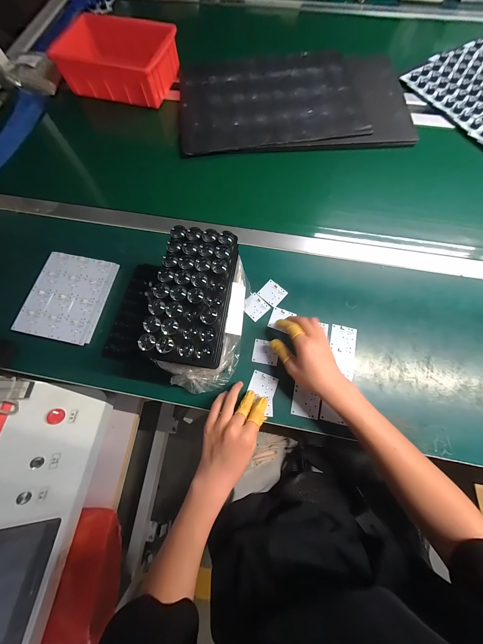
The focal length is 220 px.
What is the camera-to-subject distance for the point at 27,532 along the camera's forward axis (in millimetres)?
415

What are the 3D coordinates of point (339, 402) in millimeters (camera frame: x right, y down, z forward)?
(141, 116, 318)

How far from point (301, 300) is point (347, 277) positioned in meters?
0.10

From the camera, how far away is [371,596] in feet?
0.84

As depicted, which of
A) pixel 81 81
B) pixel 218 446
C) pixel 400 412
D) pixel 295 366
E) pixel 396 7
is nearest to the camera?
pixel 218 446

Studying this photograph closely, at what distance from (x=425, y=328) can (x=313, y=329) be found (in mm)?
247

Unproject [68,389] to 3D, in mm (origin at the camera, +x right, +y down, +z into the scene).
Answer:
(-374, 146, 479)

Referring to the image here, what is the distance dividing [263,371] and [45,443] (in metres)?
0.47

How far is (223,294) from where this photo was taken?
311 millimetres

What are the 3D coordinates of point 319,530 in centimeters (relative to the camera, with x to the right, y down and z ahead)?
(11.7, 31.0, 32.9)

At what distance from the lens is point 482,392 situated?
38.5 centimetres

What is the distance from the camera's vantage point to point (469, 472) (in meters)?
0.51

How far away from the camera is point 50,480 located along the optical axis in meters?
0.45

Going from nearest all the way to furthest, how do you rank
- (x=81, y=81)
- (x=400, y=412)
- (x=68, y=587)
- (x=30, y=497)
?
(x=400, y=412) < (x=30, y=497) < (x=68, y=587) < (x=81, y=81)

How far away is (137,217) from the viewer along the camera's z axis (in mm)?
610

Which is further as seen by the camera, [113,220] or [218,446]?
[113,220]

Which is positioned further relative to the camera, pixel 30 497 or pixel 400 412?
pixel 30 497

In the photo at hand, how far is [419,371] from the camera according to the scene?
1.313 ft

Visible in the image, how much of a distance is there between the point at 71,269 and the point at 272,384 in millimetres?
471

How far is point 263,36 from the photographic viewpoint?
0.82 metres

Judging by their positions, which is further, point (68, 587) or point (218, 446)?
point (68, 587)

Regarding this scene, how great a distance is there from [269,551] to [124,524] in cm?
90.5

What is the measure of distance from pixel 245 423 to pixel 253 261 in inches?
12.43
